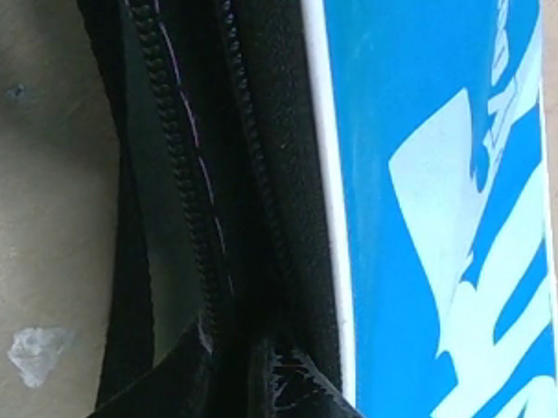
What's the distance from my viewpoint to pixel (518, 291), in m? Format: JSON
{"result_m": 0.282}
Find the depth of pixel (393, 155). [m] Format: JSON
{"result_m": 0.156}
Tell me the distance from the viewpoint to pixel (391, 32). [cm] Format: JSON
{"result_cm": 14.5}
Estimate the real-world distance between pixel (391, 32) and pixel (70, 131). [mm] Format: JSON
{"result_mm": 71}
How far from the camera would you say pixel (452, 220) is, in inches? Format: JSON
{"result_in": 7.4}
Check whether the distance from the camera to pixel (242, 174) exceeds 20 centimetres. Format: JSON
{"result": false}
